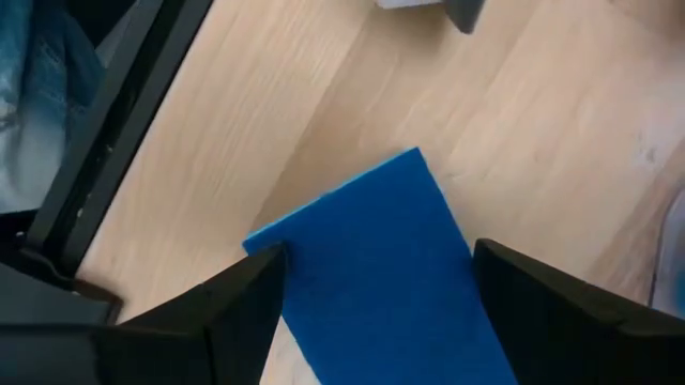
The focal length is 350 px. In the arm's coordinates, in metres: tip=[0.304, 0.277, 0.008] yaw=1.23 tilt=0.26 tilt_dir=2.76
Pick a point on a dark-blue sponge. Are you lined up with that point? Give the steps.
Dark-blue sponge: pixel (374, 257)
Spot straight below the gripper: (377, 252)
Error right in the picture ≈ -0.002 m
Error up in the picture ≈ 0.002 m
Picture right, in the arm's axes = (cos(yaw), sin(yaw)) = (cos(1.23), sin(1.23)) = (0.334, 0.942)
Picture up, in the arm's axes = (-sin(yaw), cos(yaw)) = (-0.942, 0.334)
Move = error right · picture right + error up · picture up = -0.002 · (0.334, 0.942) + 0.002 · (-0.942, 0.334) = (-0.003, -0.001) m
New position = tip + move = (0.304, 0.277) + (-0.003, -0.001) = (0.301, 0.276) m
Length of the move = √((-0.003)² + (-0.001)²) = 0.003 m
Lined up (within 0.02 m)? 0.003 < 0.02, so yes
